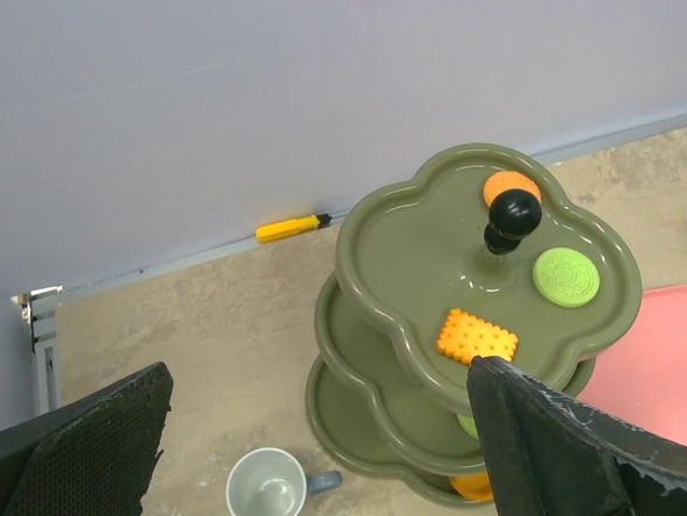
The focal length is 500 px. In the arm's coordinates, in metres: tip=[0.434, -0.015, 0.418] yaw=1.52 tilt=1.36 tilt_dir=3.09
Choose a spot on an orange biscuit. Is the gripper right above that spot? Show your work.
Orange biscuit: pixel (470, 337)
Spot straight below the gripper: (342, 514)
Gap right in the picture: about 0.082 m
Gap up in the picture: about 0.076 m
Picture right, in the arm's axes = (cos(yaw), sin(yaw)) = (cos(1.52), sin(1.52)) = (0.051, 0.999)
Picture up, in the arm's axes = (-sin(yaw), cos(yaw)) = (-0.999, 0.051)
Move = gap right * picture right + gap up * picture up = 0.082 * (0.051, 0.999) + 0.076 * (-0.999, 0.051) = (-0.072, 0.086) m
Goal = tip + move = (0.434, -0.015) + (-0.072, 0.086) = (0.362, 0.071) m
Distance to move = sqrt((-0.072)^2 + 0.086^2) = 0.112 m
Lined up (within 0.02 m)? 0.112 >= 0.02, so no
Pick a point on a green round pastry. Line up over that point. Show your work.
Green round pastry: pixel (565, 273)
Spot straight below the gripper: (342, 514)
Gap right in the picture: about 0.153 m
Gap up in the picture: about 0.124 m
Picture right, in the arm's axes = (cos(yaw), sin(yaw)) = (cos(1.52), sin(1.52)) = (0.051, 0.999)
Picture up, in the arm's axes = (-sin(yaw), cos(yaw)) = (-0.999, 0.051)
Move = gap right * picture right + gap up * picture up = 0.153 * (0.051, 0.999) + 0.124 * (-0.999, 0.051) = (-0.116, 0.159) m
Goal = tip + move = (0.434, -0.015) + (-0.116, 0.159) = (0.318, 0.144) m
Distance to move = sqrt((-0.116)^2 + 0.159^2) = 0.197 m
Already lined up (within 0.02 m)? 0.197 >= 0.02, so no
